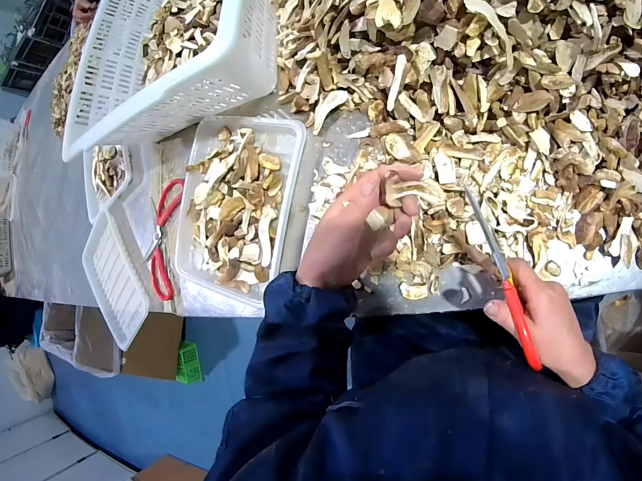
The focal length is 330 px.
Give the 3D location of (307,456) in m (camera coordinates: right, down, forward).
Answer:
(-0.018, 0.160, 0.211)

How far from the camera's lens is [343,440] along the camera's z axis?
0.724 feet

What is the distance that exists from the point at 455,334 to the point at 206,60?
1.452ft

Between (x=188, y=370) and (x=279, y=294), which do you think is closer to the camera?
(x=279, y=294)

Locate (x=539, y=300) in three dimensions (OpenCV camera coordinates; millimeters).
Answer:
(192, 54, 247)

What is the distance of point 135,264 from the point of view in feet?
2.04

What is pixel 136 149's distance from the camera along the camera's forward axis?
2.012 feet

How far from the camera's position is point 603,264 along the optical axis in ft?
0.98

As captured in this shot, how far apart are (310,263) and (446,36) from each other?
27.0 centimetres

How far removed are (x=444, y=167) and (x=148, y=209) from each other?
0.54 m

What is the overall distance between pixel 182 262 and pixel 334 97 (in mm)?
359

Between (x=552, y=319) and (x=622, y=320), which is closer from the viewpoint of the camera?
(x=552, y=319)

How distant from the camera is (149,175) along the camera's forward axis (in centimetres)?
59.7

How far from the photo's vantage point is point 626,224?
272 mm

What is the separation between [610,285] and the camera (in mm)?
299

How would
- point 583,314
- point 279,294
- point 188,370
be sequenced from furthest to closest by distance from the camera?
point 188,370 > point 583,314 > point 279,294

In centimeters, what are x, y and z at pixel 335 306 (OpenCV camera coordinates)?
(1.3, 6.1, 30.9)

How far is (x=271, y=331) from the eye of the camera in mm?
349

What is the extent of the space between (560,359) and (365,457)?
0.20 metres

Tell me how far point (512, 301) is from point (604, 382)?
14.1 centimetres

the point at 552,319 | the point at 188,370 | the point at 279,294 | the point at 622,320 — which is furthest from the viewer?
the point at 188,370

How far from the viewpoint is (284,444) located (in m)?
0.23

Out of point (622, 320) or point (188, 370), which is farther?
point (188, 370)
